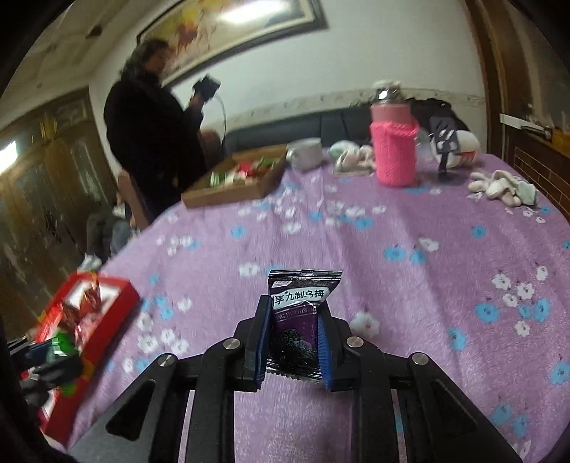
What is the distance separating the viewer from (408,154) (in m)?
0.301

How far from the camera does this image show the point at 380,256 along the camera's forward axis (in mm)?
213

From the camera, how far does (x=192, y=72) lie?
4.476 ft

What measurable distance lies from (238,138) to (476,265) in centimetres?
167.6

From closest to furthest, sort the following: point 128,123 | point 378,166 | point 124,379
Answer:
1. point 124,379
2. point 378,166
3. point 128,123

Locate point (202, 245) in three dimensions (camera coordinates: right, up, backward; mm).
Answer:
(-137, 0, -320)

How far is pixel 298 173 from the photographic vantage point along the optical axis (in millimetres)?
480

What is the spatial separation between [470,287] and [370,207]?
0.182 metres

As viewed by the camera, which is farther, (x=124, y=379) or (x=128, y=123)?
(x=128, y=123)

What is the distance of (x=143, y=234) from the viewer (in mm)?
405

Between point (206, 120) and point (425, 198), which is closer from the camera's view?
point (425, 198)

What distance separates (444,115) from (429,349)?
5.126 ft

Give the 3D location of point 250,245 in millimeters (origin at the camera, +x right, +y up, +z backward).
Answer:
(-53, 0, -290)

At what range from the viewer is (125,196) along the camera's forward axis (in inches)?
42.38

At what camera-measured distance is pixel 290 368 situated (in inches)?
3.81

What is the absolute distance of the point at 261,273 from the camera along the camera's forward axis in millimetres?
240

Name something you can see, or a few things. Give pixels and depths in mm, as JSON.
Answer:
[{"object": "purple snack packet", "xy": [298, 321], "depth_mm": 100}, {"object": "tablecloth", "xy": [410, 285], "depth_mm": 173}]

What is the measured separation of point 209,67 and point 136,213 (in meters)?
1.371
